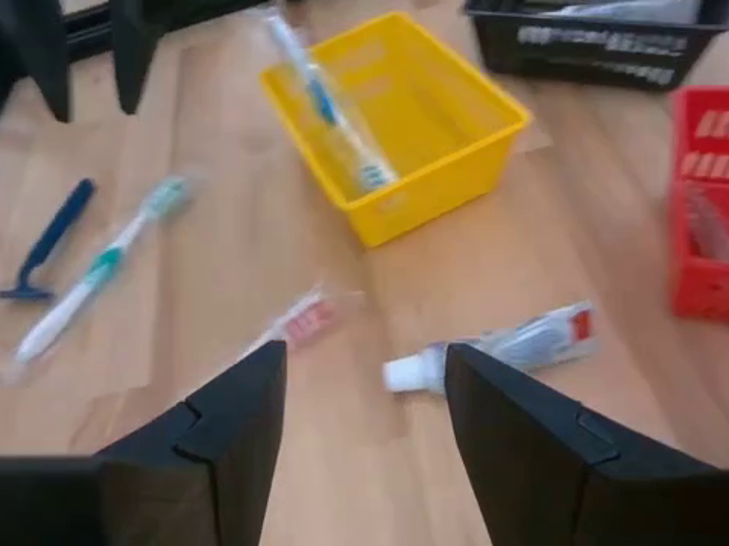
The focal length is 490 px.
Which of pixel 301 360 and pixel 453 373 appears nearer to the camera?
pixel 453 373

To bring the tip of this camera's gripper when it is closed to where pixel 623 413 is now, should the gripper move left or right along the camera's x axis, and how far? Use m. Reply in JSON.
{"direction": "right", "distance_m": 0.114}

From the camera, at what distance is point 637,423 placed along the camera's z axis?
226mm

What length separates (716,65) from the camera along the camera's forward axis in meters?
0.34

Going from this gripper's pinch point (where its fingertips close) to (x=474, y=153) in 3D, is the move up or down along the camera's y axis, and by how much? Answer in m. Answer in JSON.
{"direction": "up", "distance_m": 0.082}

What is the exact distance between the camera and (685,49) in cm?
30.6

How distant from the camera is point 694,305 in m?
0.23

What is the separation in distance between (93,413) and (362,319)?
16.4cm

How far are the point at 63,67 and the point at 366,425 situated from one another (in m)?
0.23

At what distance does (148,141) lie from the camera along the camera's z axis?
41.0 cm

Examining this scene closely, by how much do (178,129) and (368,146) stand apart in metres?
0.20

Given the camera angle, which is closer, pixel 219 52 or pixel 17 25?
pixel 17 25

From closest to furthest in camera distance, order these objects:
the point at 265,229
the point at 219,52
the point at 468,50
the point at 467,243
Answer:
1. the point at 467,243
2. the point at 265,229
3. the point at 468,50
4. the point at 219,52

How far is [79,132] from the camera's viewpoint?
440mm

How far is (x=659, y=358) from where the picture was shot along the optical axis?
24.1cm

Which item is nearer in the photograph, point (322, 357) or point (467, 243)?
point (322, 357)

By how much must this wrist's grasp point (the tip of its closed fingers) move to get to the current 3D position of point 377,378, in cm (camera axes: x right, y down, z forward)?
(0.3, 3.6, 14.8)

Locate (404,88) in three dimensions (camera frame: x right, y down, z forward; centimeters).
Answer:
(2.9, -13.6, 36.7)

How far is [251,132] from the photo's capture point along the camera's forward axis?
1.285 ft

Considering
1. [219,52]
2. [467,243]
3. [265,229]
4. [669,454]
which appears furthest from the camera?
[219,52]

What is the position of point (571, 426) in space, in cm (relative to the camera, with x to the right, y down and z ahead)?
(2.8, 2.1, 7.0)

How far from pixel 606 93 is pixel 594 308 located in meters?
0.17

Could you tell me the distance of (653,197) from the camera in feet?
0.96

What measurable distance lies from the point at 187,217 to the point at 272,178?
68mm

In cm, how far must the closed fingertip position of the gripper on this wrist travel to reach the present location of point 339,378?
15.6

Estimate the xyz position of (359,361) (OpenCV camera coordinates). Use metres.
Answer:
(-0.003, 0.048, 0.264)

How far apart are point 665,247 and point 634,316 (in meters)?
0.05
